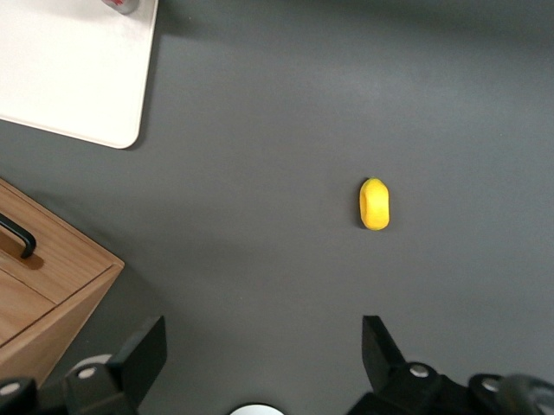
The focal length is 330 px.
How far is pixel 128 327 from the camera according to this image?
2.075 feet

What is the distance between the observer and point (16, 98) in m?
0.53

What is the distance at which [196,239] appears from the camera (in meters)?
0.59

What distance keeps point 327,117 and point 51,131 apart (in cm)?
45.5

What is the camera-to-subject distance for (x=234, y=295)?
61.4 centimetres

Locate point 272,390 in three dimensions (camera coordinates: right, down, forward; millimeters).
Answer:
(-18, 366, 663)

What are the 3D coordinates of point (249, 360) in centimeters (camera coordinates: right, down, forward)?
(-6.1, 29.7, 64.7)

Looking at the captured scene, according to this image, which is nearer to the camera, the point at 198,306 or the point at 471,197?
the point at 471,197

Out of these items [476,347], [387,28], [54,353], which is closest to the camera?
[387,28]

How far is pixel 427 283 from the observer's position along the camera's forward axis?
604mm

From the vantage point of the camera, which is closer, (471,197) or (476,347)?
(471,197)

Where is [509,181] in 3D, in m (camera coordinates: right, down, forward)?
(0.386, -0.045, 0.559)

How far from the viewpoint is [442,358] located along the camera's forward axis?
2.107 ft

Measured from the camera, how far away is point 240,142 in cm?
54.8

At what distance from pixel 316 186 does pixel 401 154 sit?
0.489ft

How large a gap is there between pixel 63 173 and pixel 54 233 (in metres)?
0.10

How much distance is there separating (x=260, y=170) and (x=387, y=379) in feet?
1.56

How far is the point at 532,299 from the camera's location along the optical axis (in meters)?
0.61

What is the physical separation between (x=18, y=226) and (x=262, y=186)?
35.5cm

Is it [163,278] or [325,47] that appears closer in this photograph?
[325,47]

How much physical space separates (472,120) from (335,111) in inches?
8.77

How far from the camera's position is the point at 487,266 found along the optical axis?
1.954 ft

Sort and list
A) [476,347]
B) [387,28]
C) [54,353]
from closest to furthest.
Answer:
1. [387,28]
2. [54,353]
3. [476,347]
